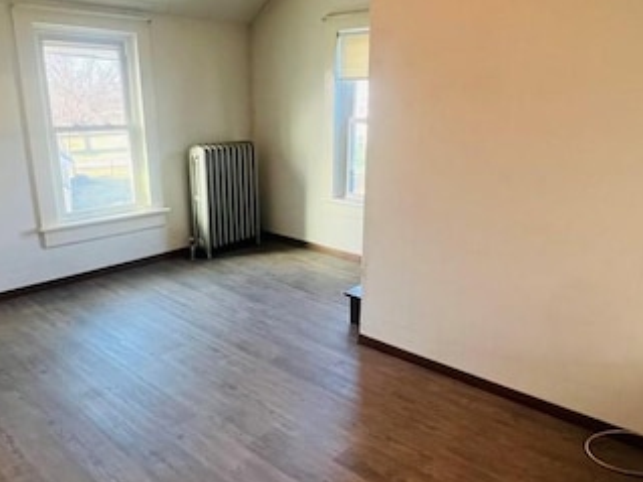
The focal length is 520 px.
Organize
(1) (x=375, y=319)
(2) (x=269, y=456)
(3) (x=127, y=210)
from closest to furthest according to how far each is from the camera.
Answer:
(2) (x=269, y=456) → (1) (x=375, y=319) → (3) (x=127, y=210)

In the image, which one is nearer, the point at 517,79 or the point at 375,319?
the point at 517,79

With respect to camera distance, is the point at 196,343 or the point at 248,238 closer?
the point at 196,343

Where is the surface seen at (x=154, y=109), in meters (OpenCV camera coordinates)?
(-1.40, -1.09, 4.26)

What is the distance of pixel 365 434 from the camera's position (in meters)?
2.20

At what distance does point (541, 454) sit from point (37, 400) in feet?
7.32

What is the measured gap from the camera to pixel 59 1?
354 cm

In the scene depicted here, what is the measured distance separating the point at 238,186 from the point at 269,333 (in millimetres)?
1991

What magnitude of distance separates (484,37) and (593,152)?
0.65 m

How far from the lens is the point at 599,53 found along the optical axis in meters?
1.96

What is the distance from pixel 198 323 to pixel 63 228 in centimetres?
144

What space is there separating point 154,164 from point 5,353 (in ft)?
6.61

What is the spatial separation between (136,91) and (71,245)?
52.4 inches

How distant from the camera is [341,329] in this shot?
3.20m

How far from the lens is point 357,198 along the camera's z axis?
4509 mm

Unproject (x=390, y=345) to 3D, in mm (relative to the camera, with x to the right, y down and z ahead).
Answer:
(365, 576, 2872)

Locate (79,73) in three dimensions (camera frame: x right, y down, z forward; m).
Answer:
(-1.85, -1.27, 3.87)

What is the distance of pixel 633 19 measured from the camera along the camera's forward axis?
1867 millimetres

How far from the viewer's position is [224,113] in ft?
15.7

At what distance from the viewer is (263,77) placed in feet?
15.9

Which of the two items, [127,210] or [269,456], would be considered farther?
[127,210]

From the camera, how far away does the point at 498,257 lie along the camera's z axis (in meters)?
2.36

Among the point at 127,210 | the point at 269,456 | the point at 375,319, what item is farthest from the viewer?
the point at 127,210
